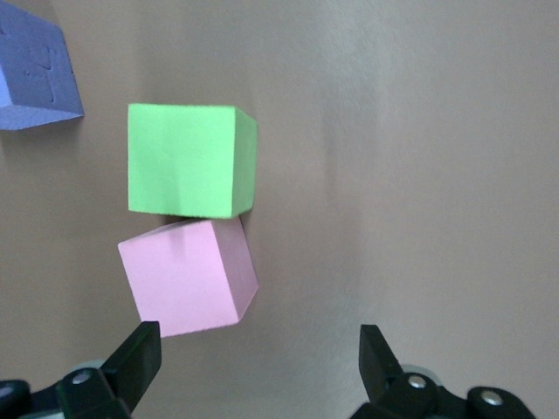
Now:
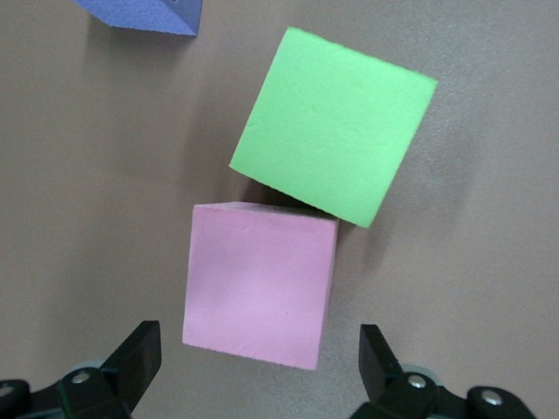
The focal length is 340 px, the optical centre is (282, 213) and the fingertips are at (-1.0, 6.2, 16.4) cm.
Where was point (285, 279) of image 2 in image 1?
[194, 270]
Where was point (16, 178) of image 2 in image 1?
out of view
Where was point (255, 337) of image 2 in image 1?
[192, 316]
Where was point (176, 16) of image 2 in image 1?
[59, 111]
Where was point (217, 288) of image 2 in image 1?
[155, 293]
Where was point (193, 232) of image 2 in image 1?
[124, 261]
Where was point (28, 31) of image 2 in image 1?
out of view
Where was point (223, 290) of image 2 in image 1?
[159, 292]
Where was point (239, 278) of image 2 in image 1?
[166, 280]
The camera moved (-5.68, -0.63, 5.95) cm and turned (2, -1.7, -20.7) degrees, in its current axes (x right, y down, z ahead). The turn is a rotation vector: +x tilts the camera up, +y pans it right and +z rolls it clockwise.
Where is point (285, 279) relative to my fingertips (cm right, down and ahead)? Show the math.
In image 1: (194, 270)
Lens distortion: small
With the camera's turn undone = (194, 270) rotated by (-2, 1.7, 20.7) degrees = (188, 249)
Disparity in x = 188 - 285 = -97 px
Pixels from centre = 188 - 282 = -94 px
Depth = (focal length * move right - pixels from centre * move ahead) / disparity = (340 * (-5.68) - (-94) * 5.95) / (-97) = (-1931.2 - (-559.3)) / (-97) = -1371.9 / (-97) = 14.1 cm
Right of the camera = (x - centre x) * depth / focal length = (285 - 282) * 14.1 / 340 = 0.1 cm
Down from the camera = (y - centre y) * depth / focal length = (279 - 213) * 14.1 / 340 = 2.7 cm
From the fingertips = (right, down, depth) - fingertips = (0.1, 2.7, 14.1) - (-1.0, 6.2, 16.4) = (1.1, -3.5, -2.3) cm
Between the fingers? no
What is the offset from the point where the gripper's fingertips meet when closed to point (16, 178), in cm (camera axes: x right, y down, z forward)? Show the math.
In image 1: out of view, so can't triangulate
Depth ~ 23.2 cm
Right of the camera ~ -18.4 cm
Down from the camera ~ -2.4 cm
From the fingertips = (right, down, depth) - fingertips = (-18.4, -2.4, 23.2) - (-1.0, 6.2, 16.4) = (-17.4, -8.6, 6.8) cm
Between the fingers? no
